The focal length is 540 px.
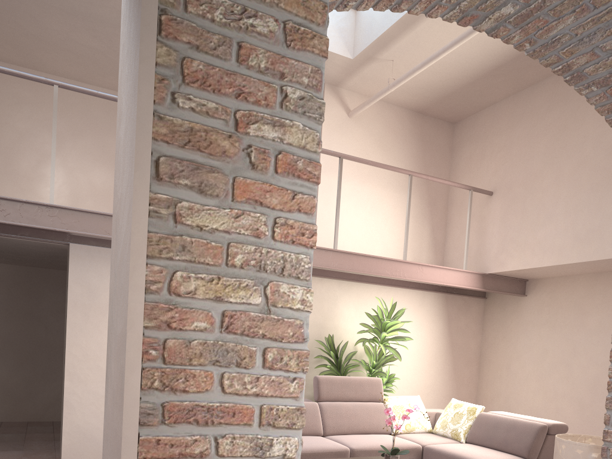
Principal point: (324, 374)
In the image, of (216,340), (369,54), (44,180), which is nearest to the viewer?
(216,340)

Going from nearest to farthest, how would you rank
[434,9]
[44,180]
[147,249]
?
[147,249] → [434,9] → [44,180]

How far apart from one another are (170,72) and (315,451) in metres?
3.62

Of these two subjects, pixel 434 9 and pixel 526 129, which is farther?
pixel 526 129

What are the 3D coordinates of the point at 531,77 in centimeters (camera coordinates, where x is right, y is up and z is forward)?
(223, 318, 582)

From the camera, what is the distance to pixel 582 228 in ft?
17.6

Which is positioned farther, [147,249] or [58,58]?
[58,58]

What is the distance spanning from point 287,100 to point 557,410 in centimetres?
588

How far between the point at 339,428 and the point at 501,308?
3.25 meters

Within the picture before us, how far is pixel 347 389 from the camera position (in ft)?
18.0

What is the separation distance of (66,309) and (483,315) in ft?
17.1

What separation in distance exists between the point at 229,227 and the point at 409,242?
5969mm

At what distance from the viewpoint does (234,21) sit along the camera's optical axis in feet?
4.07

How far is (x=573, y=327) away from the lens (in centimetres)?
621

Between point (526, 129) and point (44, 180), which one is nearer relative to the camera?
point (526, 129)

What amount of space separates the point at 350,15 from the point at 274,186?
5426mm

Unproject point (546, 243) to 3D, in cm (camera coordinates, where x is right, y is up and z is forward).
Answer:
(236, 139, 575)

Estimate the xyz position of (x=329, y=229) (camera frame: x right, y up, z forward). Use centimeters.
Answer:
(6, 171, 640)

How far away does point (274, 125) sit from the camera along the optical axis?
4.29 ft

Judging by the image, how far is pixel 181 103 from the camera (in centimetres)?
120

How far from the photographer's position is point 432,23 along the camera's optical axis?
4965 mm

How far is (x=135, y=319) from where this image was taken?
1188mm

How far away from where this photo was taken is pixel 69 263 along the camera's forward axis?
4902 millimetres
